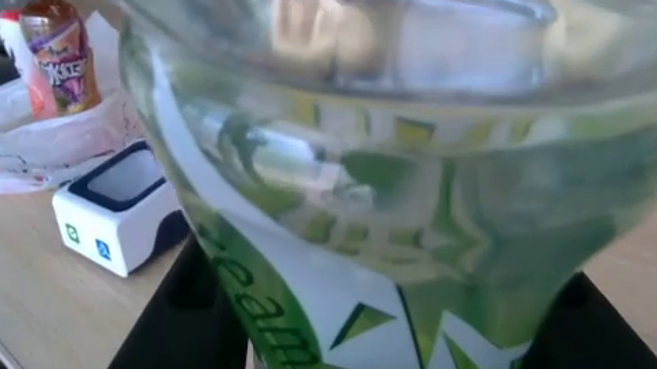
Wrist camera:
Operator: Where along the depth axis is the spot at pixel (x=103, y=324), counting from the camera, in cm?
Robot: 33.1 cm
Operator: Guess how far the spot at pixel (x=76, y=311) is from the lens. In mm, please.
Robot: 343 mm
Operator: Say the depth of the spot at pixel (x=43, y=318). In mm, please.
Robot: 338 mm
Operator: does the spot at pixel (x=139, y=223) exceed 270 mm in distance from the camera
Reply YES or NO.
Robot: YES
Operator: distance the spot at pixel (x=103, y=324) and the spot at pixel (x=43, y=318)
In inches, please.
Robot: 1.9 in
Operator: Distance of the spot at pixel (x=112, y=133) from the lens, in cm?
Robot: 54.8 cm
